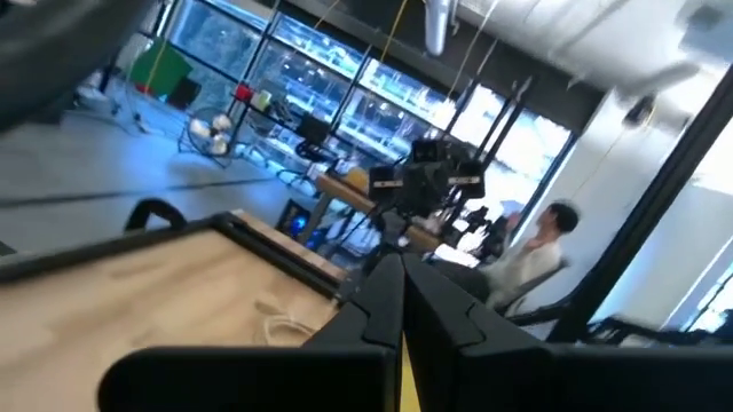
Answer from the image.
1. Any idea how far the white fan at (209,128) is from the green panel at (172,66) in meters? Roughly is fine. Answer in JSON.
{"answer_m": 1.19}
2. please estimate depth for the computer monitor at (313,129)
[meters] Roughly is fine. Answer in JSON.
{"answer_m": 4.74}
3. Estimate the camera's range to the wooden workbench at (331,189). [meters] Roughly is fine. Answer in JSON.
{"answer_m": 2.11}
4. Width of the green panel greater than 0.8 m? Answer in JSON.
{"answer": false}
